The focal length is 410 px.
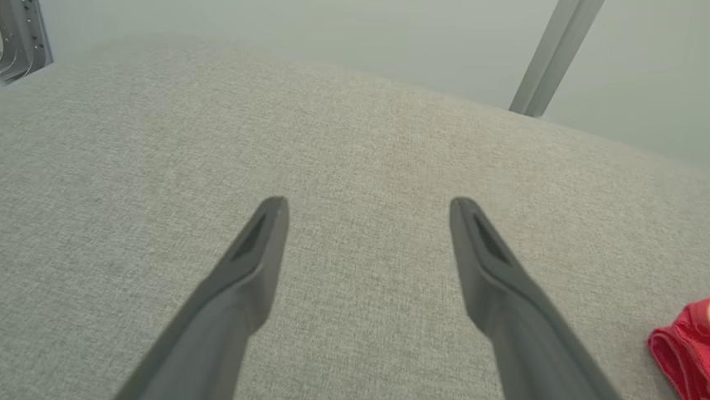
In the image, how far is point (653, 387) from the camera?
7.89 inches

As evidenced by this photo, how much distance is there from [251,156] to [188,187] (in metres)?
0.05

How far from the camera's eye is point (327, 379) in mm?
178

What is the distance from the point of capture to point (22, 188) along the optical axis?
223mm

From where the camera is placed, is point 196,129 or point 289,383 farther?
point 196,129

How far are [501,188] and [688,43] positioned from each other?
0.55m

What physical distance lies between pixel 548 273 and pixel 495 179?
8.7 cm

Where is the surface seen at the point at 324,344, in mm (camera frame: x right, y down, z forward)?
(-14, 67, 189)

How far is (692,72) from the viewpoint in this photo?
2.056ft

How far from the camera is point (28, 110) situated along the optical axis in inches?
10.87

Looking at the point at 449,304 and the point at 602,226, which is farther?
the point at 602,226

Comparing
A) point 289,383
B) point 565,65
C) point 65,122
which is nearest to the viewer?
point 289,383

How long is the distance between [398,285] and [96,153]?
0.20m

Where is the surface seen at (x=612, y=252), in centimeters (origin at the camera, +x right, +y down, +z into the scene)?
(17.2, 3.5, 26.9)

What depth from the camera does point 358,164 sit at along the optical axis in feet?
0.95

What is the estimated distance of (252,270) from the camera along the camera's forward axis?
0.09 metres

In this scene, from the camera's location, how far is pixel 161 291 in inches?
7.61

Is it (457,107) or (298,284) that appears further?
(457,107)

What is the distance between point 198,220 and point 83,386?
0.310ft

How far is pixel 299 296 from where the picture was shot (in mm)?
204

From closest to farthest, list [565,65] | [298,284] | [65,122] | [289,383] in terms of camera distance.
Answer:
1. [289,383]
2. [298,284]
3. [65,122]
4. [565,65]

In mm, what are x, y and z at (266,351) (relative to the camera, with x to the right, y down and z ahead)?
(-39, 68, 182)

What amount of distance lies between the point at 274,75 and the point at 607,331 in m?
0.32
